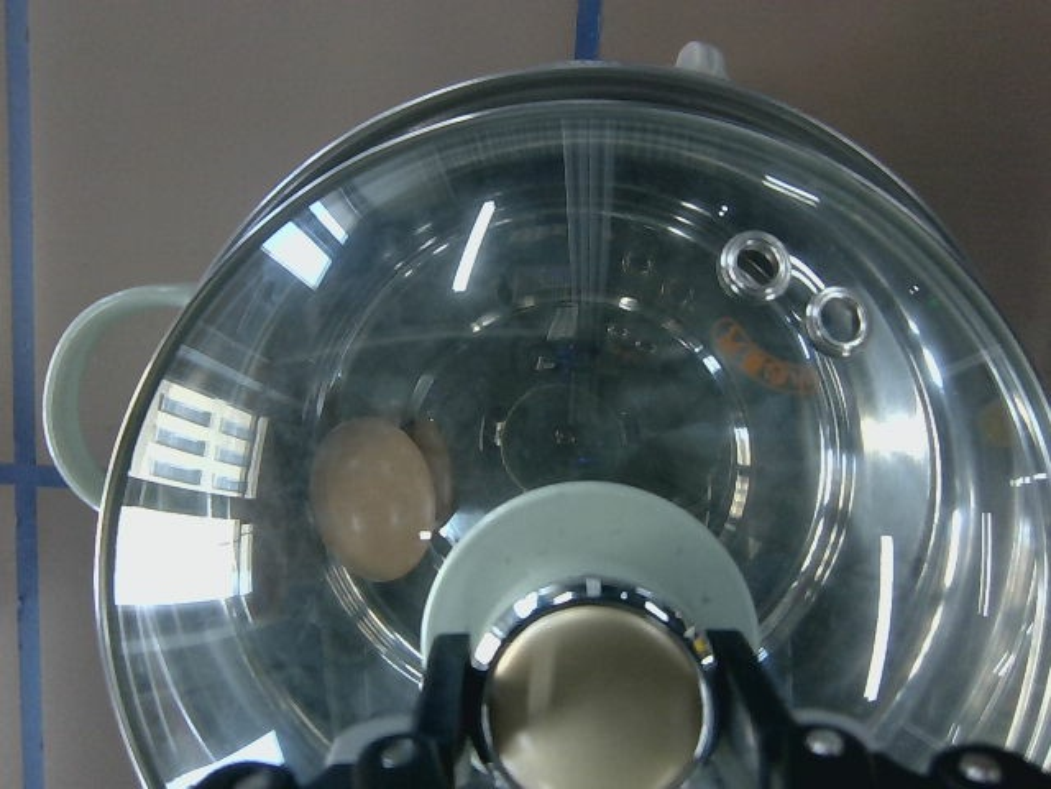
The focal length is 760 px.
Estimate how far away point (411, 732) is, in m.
0.116
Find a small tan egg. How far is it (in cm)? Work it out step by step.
Position in the image: (370, 475)
Edge pixels: (372, 418), (372, 579)
Size in pixels = 579 - 418 = 161 px
True size ≈ 5.6 cm
Depth = focal length × true size / size in pixels = 760 × 5.6 / 161 = 26.4 cm
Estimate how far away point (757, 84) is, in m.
0.314
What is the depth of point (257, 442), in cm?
23.5
